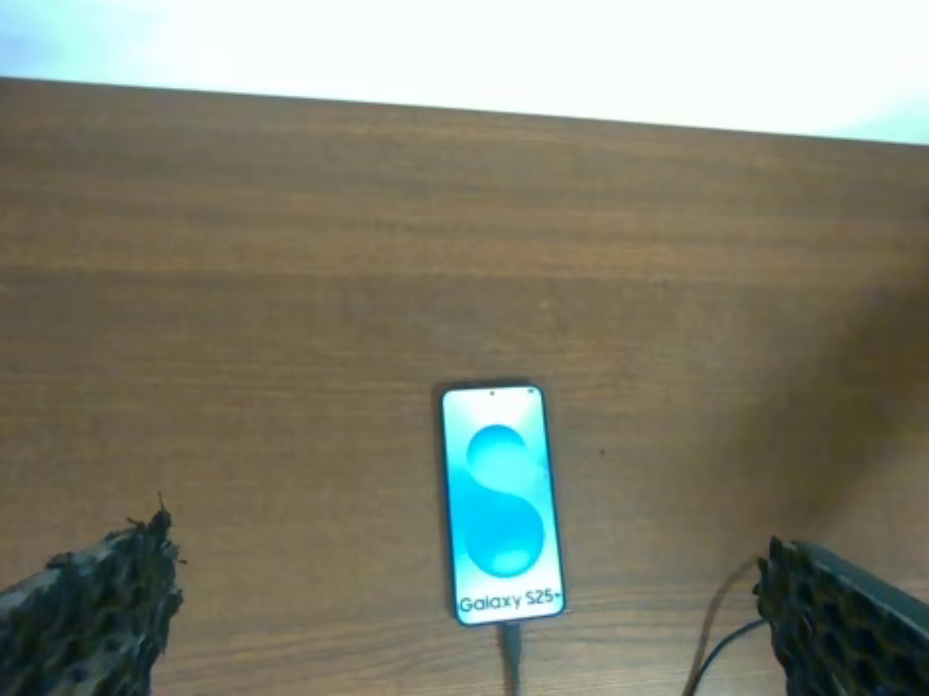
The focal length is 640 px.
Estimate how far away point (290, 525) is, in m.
0.420
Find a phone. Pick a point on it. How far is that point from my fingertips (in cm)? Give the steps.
Where the fingertips would meet: pixel (475, 569), depth ≈ 9.5 cm
Phone: pixel (500, 486), depth ≈ 44.5 cm
Forward = object depth − fingertip depth = 44.5 − 9.5 = 35.0 cm
Right of the fingertips ≈ 1.4 cm
Down from the fingertips ≈ 6.6 cm
Total distance = √(forward² + right² + down²) = √(35.0² + 1.4² + 6.6²) = 35.6 cm
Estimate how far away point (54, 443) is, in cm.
40.7
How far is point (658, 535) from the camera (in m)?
0.465
